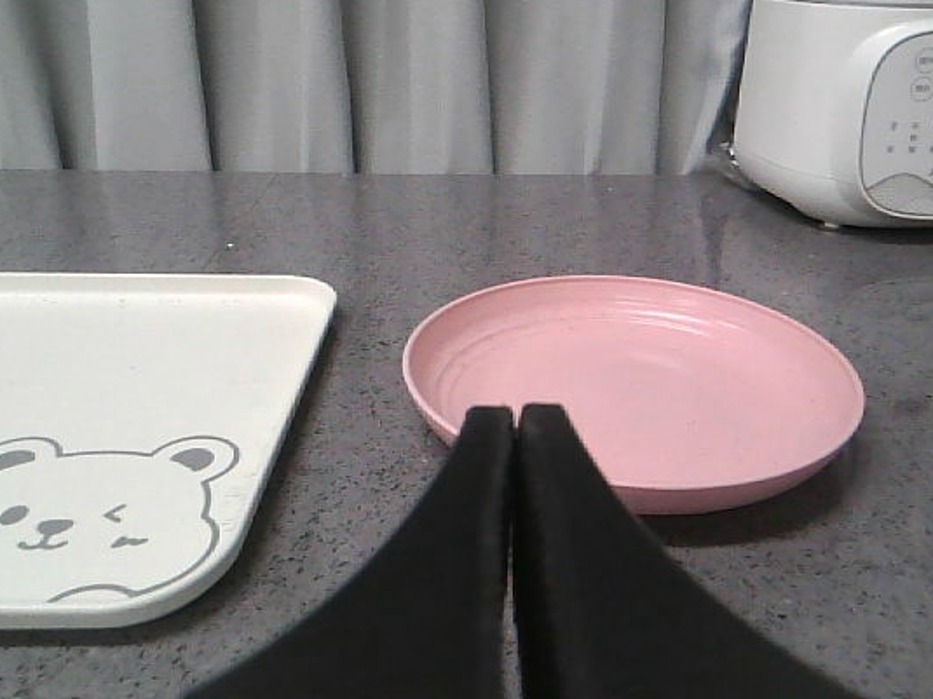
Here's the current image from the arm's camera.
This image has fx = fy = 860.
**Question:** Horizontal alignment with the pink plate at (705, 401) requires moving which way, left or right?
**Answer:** right

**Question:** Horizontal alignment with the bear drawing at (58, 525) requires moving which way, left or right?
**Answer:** left

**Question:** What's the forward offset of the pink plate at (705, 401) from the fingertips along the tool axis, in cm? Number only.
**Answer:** 23.8

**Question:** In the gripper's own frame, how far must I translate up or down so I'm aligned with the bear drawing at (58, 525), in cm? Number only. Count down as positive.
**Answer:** 12.7

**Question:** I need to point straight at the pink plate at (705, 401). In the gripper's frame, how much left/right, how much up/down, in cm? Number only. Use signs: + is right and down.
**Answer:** (8.9, 13.2)

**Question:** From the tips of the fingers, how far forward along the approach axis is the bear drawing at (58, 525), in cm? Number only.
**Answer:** 15.0

